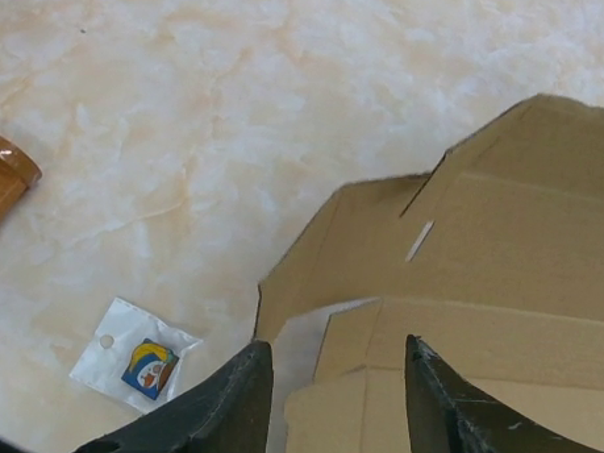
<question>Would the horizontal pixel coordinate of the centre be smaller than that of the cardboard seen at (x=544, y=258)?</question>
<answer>Yes</answer>
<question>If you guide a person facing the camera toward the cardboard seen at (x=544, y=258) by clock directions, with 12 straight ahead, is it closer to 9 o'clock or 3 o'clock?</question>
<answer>9 o'clock</answer>
